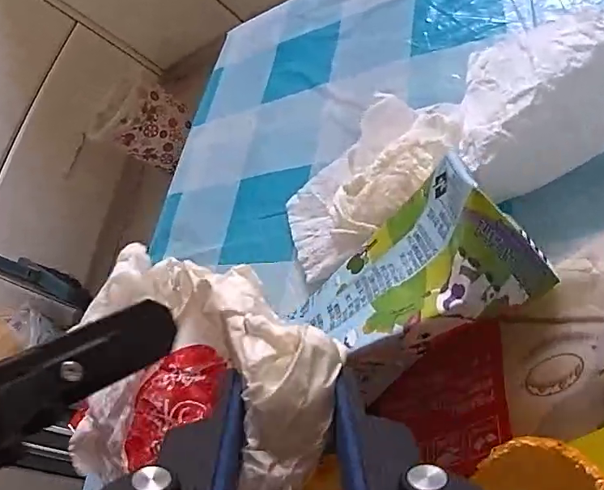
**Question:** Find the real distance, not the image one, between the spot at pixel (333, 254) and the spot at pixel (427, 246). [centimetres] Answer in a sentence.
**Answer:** A straight line from the spot at pixel (333, 254) to the spot at pixel (427, 246) would be 8 cm long.

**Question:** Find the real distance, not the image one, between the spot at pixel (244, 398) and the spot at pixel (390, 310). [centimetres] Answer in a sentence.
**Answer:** A straight line from the spot at pixel (244, 398) to the spot at pixel (390, 310) would be 6 cm long.

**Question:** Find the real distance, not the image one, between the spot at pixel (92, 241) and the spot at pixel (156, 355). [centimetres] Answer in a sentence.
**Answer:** A straight line from the spot at pixel (92, 241) to the spot at pixel (156, 355) would be 124 cm long.

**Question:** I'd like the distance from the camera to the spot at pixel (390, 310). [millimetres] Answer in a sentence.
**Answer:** From the viewpoint of this photo, the spot at pixel (390, 310) is 151 mm away.

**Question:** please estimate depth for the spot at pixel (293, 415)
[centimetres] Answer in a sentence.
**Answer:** From where the picture was taken, the spot at pixel (293, 415) is about 11 cm away.

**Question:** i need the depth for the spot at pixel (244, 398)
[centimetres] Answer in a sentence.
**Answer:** Seen from the camera, the spot at pixel (244, 398) lies at a depth of 11 cm.

